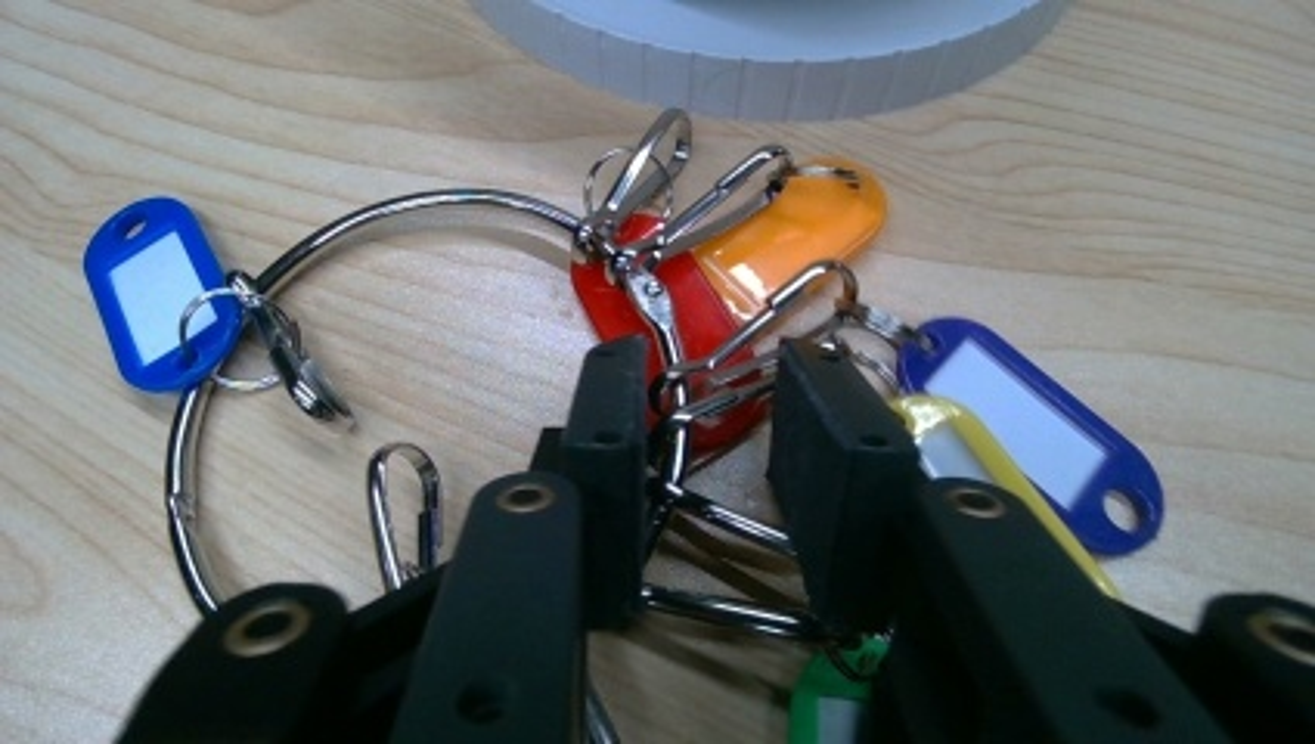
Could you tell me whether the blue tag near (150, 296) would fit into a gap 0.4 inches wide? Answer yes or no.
No
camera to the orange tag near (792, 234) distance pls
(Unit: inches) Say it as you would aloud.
Five inches
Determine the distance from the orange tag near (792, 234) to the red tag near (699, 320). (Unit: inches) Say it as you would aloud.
One inch
